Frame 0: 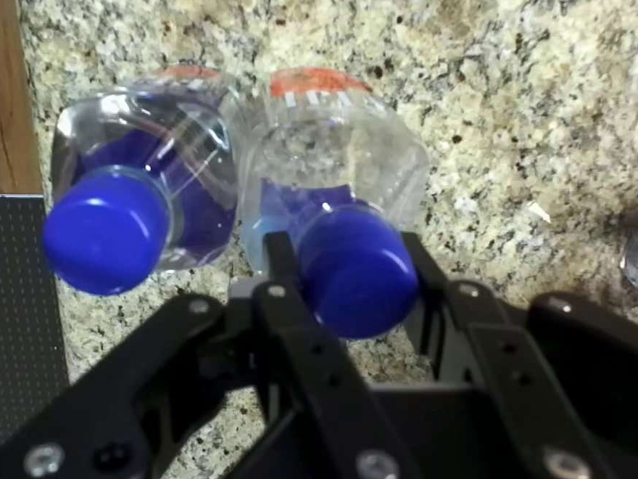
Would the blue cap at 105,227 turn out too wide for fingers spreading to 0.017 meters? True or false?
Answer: True
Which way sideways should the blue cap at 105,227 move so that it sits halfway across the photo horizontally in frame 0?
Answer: Right
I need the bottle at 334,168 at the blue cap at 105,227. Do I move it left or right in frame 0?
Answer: Left
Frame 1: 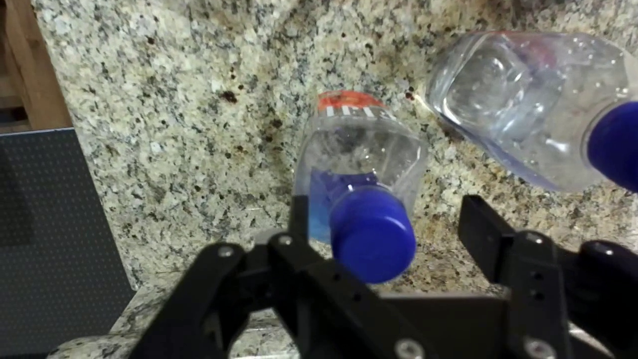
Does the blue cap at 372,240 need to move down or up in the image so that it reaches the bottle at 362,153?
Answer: Up
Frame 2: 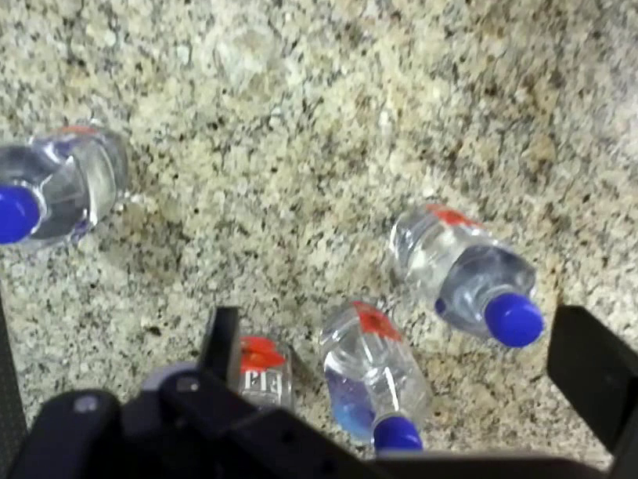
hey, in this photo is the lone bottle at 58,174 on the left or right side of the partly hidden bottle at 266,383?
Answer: Left
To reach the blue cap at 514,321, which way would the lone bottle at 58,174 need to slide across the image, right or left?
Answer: Right
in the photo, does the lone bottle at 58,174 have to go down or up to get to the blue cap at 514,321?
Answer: Down
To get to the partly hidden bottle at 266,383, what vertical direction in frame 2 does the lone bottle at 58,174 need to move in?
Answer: Down
